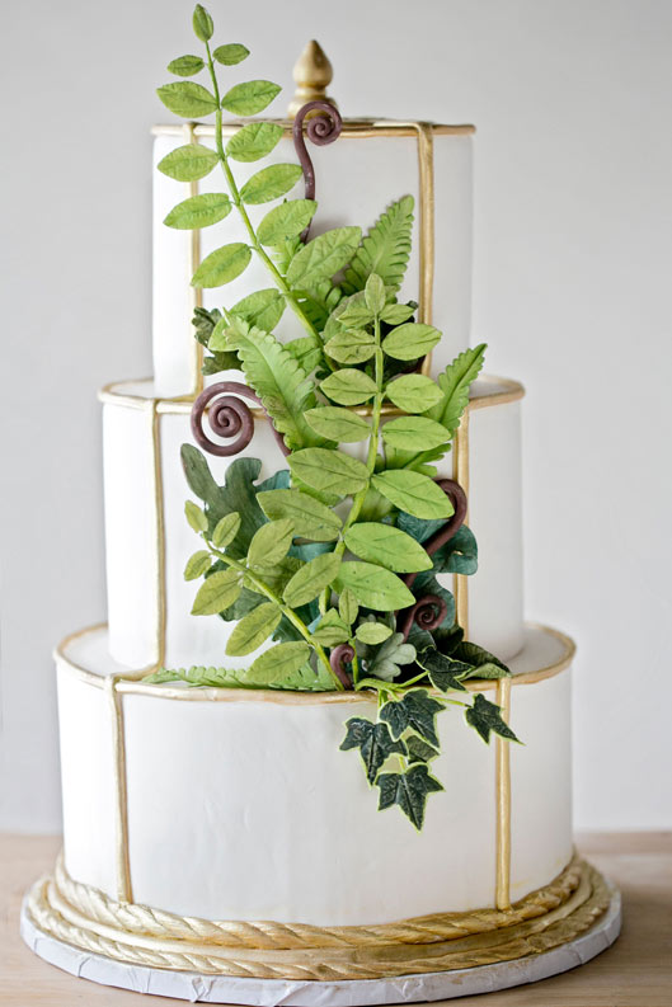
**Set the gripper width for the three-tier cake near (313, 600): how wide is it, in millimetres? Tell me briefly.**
Maybe 224 millimetres.

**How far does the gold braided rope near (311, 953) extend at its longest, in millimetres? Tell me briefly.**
Best guess, 275 millimetres.

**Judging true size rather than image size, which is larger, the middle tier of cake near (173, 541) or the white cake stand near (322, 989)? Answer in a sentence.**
The bigger one is the white cake stand.

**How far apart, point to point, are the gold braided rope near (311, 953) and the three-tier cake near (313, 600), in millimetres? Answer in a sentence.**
They're about 171 millimetres apart.

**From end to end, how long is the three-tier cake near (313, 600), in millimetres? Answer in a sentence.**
I make the three-tier cake near (313, 600) about 467 millimetres.

